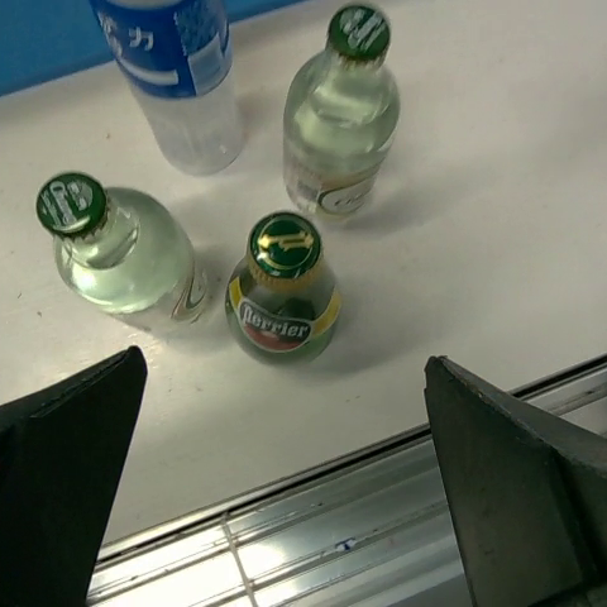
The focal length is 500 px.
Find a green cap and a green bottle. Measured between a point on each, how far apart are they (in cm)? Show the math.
Green cap: at (72, 201), depth ~ 19.1 cm
Green bottle: at (123, 253), depth ~ 21.9 cm
Gap across the image ~ 2.0 cm
Depth gap = 21.9 - 19.1 = 2.8 cm
Total distance = sqrt(gap across the image**2 + depth gap**2) = sqrt(2.0**2 + 2.8**2) = 3.4 cm
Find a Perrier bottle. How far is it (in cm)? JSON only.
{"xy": [283, 300], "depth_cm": 20.5}
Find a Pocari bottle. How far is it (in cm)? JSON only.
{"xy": [171, 44], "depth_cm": 23.7}
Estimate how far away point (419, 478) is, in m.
0.337
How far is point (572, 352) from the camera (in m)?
0.359
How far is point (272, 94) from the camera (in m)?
0.388
